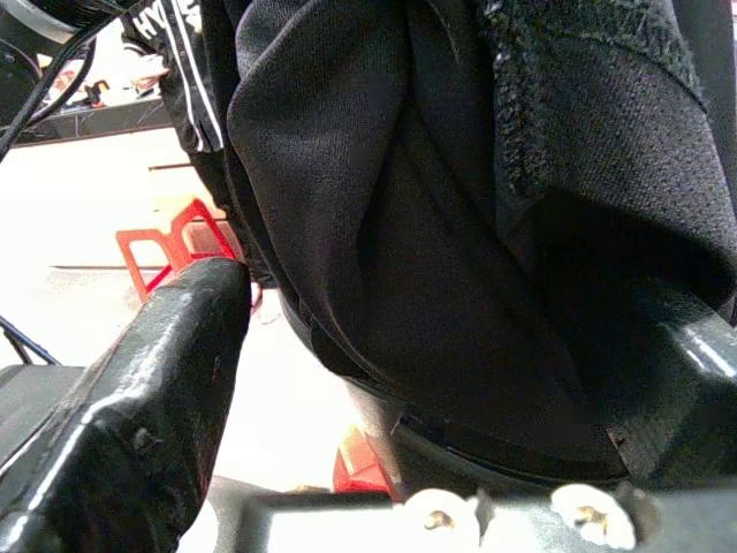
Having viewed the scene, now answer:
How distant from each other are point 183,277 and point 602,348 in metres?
0.073

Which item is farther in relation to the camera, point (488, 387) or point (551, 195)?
point (488, 387)

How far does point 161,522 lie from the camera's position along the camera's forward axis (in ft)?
0.197

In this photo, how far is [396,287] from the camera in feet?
0.318

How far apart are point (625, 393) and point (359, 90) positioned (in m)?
0.068

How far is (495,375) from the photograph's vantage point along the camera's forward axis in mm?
103

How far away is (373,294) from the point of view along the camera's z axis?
0.321 feet

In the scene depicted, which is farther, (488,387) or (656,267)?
(488,387)

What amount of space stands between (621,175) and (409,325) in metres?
0.051

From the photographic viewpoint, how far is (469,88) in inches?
3.16

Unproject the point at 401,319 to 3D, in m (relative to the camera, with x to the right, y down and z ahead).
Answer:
(0.007, 0.010, 0.100)

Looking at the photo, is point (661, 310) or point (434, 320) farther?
point (434, 320)

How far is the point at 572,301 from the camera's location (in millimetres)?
85

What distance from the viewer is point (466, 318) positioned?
0.098 metres

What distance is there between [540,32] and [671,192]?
28mm

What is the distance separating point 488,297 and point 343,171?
0.039 metres

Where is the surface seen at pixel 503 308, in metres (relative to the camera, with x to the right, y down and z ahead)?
(0.028, 0.008, 0.097)

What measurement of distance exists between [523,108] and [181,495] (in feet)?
0.235

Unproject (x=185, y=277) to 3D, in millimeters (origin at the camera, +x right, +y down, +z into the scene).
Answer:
(-32, 1, 81)

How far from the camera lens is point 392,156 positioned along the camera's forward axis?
91 millimetres

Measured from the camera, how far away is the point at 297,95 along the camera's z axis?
0.085 metres
